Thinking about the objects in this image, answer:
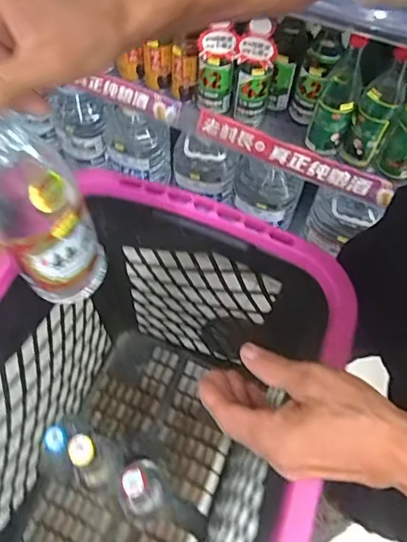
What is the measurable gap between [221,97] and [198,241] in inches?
15.65

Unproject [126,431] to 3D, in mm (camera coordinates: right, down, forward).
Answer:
(-141, 267, 913)

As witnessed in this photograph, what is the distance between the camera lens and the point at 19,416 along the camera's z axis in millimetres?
669

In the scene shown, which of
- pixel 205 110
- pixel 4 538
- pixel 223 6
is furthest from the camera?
pixel 205 110

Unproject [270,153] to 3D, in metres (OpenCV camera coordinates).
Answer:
(0.127, -0.233, 0.902)

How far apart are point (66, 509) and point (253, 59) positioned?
0.798 m

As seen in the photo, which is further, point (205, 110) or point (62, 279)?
point (205, 110)

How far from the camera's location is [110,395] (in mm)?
930

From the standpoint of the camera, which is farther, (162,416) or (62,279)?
(162,416)

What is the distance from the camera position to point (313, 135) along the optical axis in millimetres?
823

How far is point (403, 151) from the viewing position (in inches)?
31.74

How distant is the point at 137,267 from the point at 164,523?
415 millimetres

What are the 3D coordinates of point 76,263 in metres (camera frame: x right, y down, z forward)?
(-0.102, -0.010, 0.379)

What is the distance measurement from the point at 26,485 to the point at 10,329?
32.6 centimetres

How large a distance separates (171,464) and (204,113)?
62.8 cm

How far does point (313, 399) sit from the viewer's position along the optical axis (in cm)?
34.4

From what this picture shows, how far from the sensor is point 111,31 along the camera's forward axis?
0.249 meters

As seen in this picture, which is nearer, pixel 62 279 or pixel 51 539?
pixel 62 279

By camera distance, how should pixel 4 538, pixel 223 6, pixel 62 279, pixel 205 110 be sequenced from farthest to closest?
pixel 205 110
pixel 4 538
pixel 62 279
pixel 223 6

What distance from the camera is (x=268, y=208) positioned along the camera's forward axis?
1.033m

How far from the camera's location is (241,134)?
90.1cm

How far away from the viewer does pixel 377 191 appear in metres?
0.867

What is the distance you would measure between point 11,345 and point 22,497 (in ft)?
1.007
